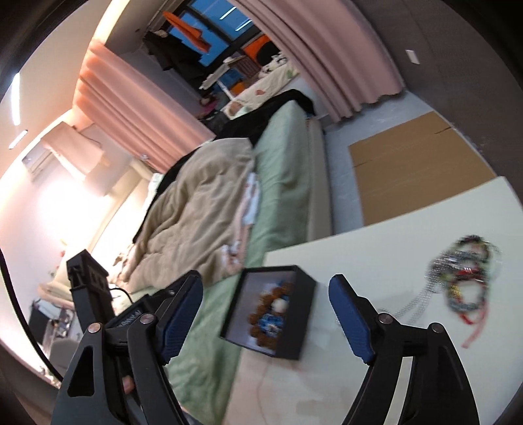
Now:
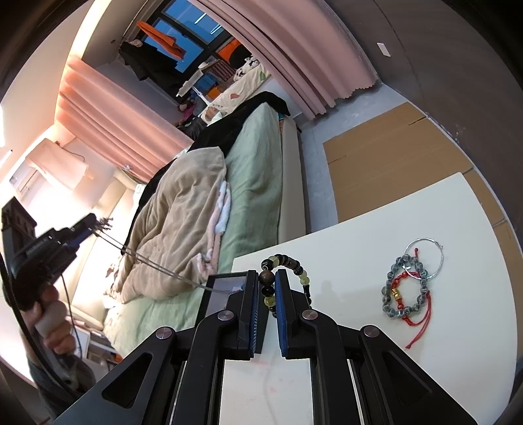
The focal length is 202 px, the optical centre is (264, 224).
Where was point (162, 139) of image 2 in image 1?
[183, 131]
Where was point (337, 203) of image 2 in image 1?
[363, 206]
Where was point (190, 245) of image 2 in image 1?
[213, 236]
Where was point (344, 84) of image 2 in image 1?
[371, 89]
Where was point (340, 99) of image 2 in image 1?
[365, 104]
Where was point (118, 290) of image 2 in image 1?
[126, 279]
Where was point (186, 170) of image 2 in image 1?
[212, 158]
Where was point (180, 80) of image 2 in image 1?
[204, 73]
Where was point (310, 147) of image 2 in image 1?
[335, 149]
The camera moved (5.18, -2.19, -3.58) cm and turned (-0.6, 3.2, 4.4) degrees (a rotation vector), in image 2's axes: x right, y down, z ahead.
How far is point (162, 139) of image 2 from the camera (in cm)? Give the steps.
Same point in image 1: (183, 131)
Lens distortion: too large to triangulate
Depth by eye ~ 168.9 cm
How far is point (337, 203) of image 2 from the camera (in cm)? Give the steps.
Same point in image 1: (363, 206)
Lens distortion: too large to triangulate
Depth by eye ~ 89.6 cm
